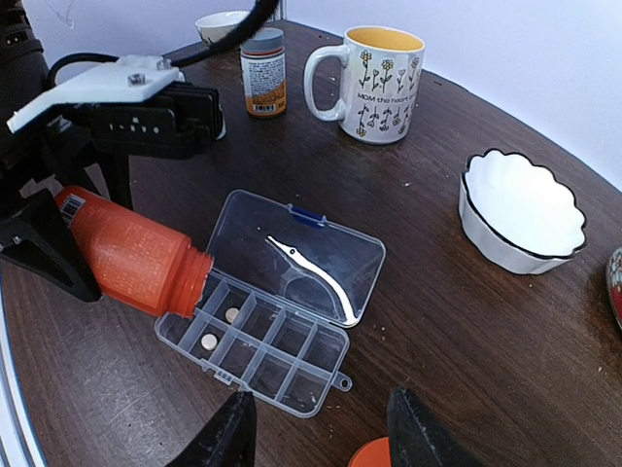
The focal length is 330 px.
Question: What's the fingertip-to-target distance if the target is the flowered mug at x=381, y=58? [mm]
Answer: roughly 297 millimetres

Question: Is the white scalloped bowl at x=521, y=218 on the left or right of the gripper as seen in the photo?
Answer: right

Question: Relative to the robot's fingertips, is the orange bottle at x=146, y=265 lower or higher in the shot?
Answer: higher

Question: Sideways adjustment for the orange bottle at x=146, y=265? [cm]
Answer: left: 9.2 centimetres

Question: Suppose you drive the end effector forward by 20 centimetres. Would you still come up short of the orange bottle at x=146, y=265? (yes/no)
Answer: no

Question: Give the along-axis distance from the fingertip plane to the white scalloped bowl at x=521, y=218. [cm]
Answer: roughly 21.3 centimetres

